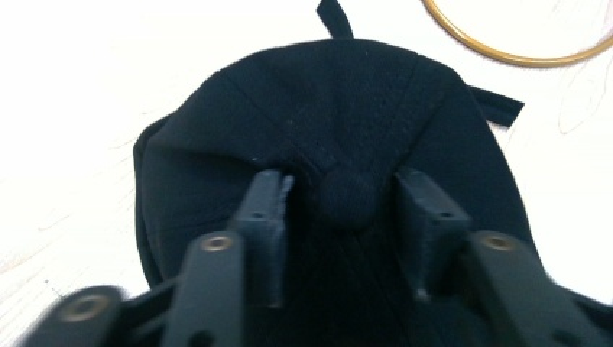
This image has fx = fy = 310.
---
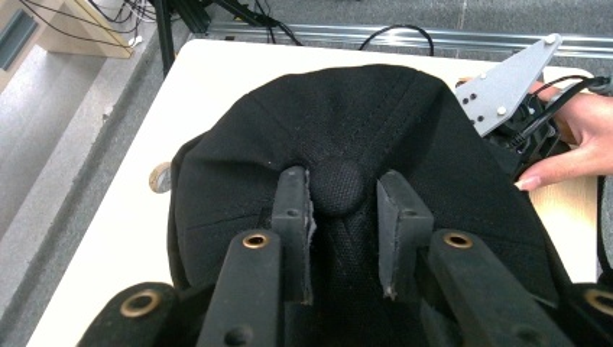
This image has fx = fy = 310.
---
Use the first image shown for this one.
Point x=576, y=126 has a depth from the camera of twenty centimetres.
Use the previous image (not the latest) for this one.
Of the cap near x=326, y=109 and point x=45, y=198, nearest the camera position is the cap near x=326, y=109.
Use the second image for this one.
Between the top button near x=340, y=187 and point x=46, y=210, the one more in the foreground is the top button near x=340, y=187.
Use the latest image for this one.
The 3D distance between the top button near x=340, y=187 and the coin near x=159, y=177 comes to forty-three centimetres.
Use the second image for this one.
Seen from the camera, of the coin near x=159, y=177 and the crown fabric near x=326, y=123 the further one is the coin.
